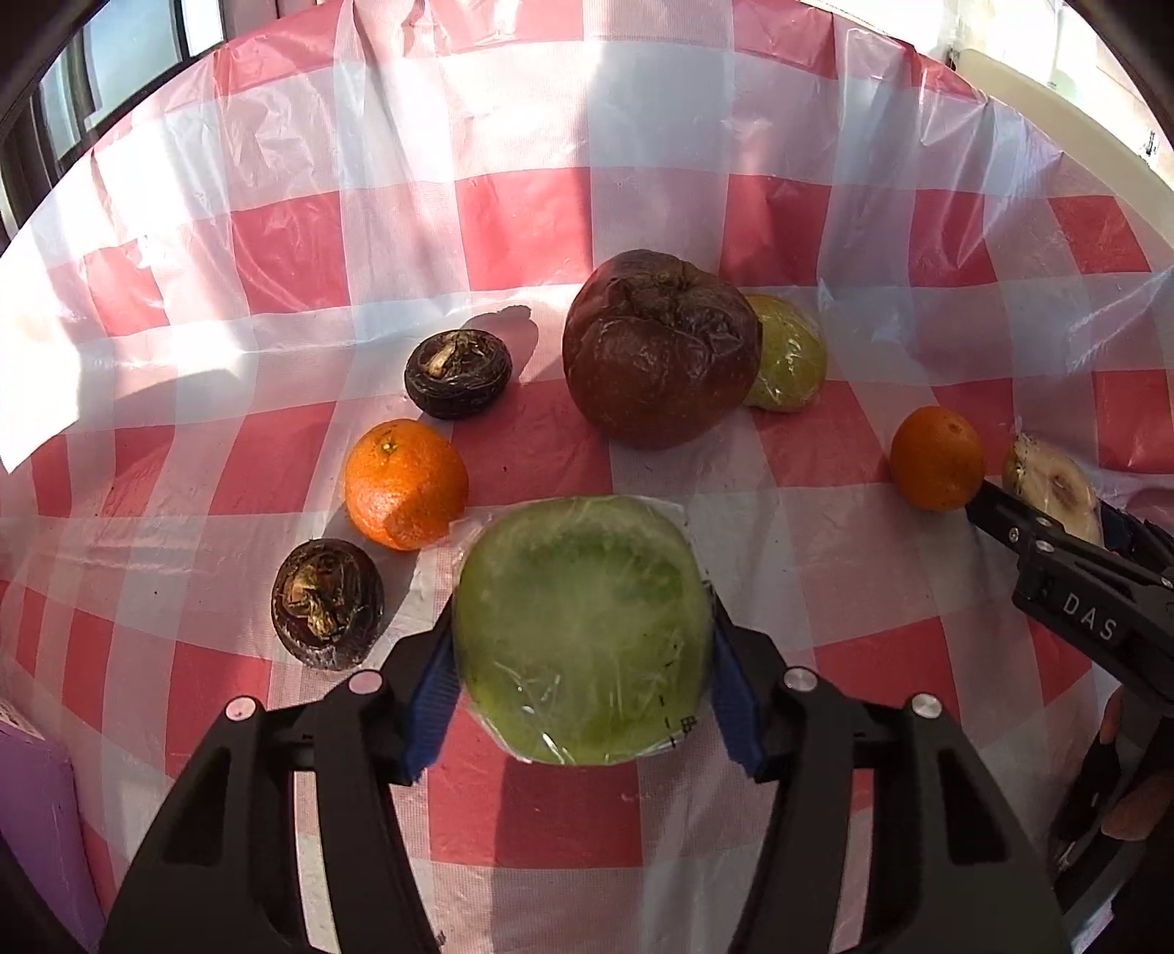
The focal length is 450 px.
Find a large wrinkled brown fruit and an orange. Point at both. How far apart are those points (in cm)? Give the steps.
Large wrinkled brown fruit: at (662, 343), depth: about 11.5 cm
Orange: at (405, 481), depth: about 11.7 cm
Offset in the image plane: about 7.8 cm
Depth offset = 11.7 - 11.5 = 0.2 cm
Total distance = sqrt(offset in the image plane^2 + depth offset^2) = sqrt(7.8^2 + 0.2^2) = 7.8 cm
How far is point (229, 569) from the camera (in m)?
0.13
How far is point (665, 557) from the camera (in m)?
0.10
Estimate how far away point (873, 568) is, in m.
0.13
